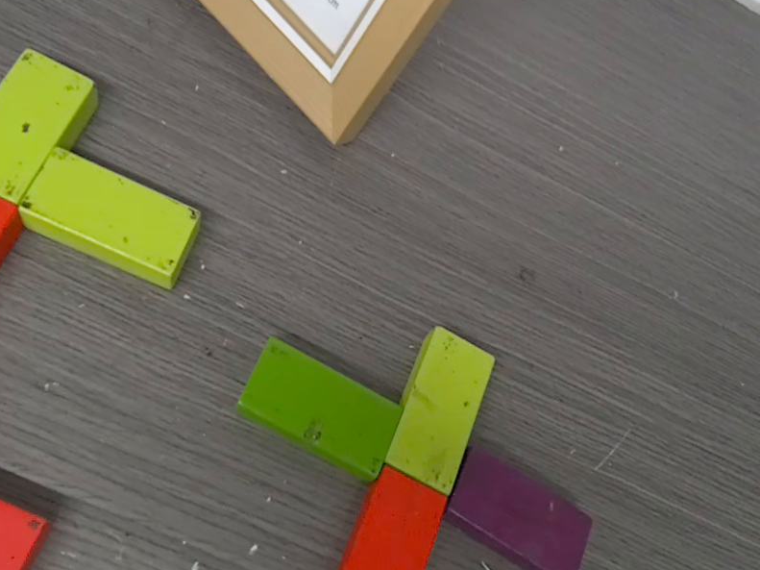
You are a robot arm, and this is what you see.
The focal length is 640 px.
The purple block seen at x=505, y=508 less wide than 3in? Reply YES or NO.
YES
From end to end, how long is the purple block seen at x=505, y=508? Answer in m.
0.058m
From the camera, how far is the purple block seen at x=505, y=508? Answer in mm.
255mm
